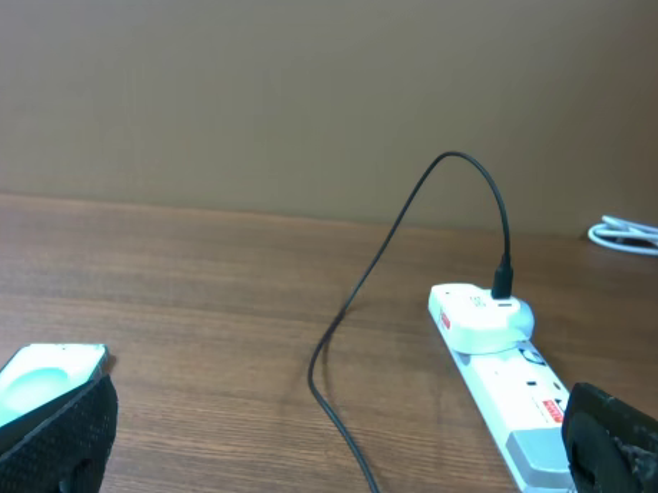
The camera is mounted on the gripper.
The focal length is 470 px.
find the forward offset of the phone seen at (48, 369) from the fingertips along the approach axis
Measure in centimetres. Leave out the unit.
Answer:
19.3
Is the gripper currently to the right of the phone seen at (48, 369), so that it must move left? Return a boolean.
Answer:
true
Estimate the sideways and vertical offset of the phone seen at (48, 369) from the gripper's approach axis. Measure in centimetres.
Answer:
left 21.6, down 16.0
